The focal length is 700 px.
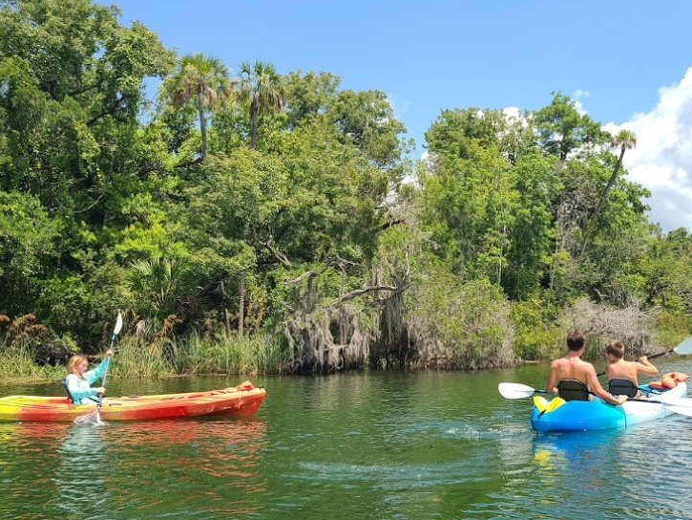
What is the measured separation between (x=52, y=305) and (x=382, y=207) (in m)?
13.4

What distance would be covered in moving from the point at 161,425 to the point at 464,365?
52.6 ft

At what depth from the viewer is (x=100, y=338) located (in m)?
27.8

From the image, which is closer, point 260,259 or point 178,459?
point 178,459

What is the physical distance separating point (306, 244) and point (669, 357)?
1934 centimetres

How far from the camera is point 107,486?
8687 millimetres

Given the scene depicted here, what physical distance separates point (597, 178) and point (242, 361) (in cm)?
2616

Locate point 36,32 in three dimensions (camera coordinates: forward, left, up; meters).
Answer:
(27.96, 11.79, 8.68)

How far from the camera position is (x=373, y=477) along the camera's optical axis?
8.71 meters

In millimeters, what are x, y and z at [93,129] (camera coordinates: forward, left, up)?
(29965, 10429, 5370)

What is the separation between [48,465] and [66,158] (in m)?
22.0

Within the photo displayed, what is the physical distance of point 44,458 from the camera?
34.8 feet

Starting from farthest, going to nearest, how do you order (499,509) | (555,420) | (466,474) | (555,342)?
(555,342) > (555,420) > (466,474) > (499,509)

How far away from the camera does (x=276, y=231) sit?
1078 inches

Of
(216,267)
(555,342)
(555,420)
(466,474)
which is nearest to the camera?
(466,474)

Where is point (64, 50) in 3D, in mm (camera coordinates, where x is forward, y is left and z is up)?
(28474, 10960, 8163)

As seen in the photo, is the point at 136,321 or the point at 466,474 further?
the point at 136,321

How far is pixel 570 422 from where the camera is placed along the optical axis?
11.1 metres

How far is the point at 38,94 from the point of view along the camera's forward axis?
90.6ft

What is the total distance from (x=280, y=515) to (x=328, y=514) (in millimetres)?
497

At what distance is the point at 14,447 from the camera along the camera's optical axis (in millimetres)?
11416

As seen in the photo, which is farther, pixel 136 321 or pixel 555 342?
pixel 555 342

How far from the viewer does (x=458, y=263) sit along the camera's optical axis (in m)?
34.6
